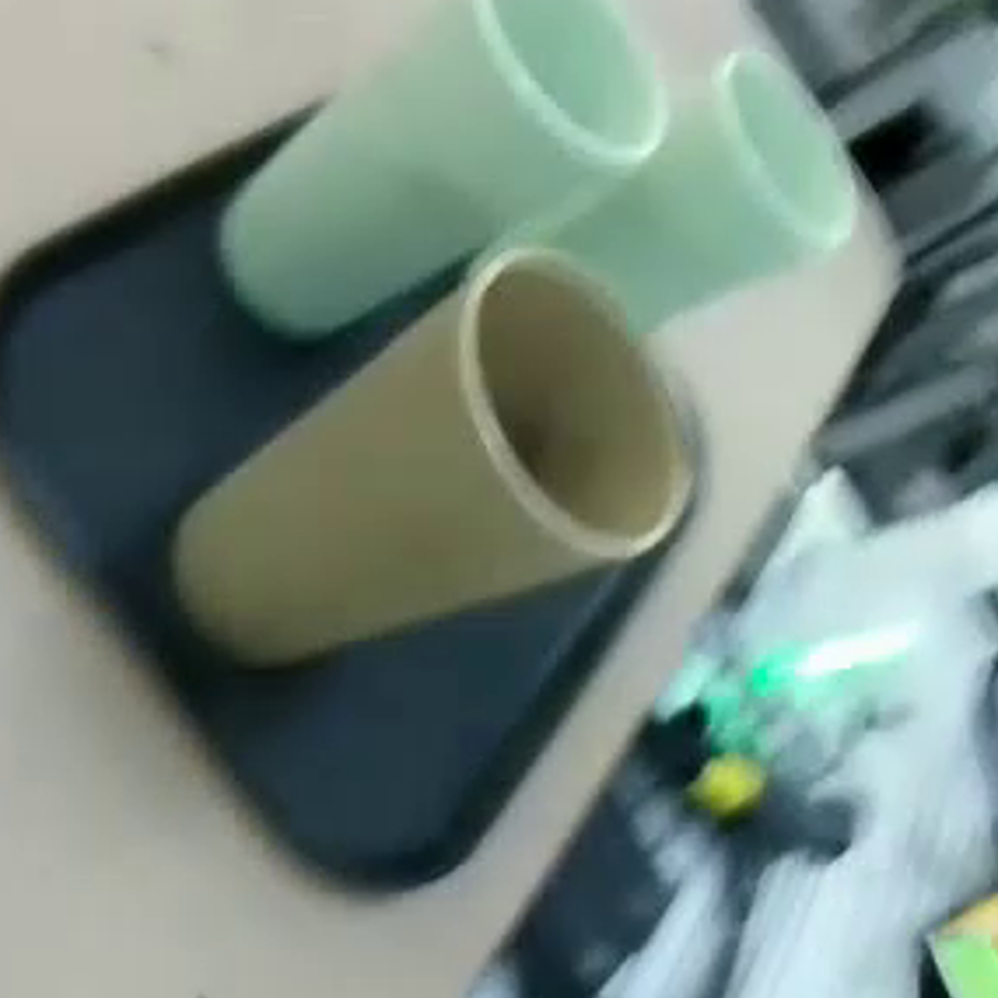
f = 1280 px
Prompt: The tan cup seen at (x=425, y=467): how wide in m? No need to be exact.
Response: 0.07 m.

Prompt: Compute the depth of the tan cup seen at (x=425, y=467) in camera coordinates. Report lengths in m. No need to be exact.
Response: 0.32 m.

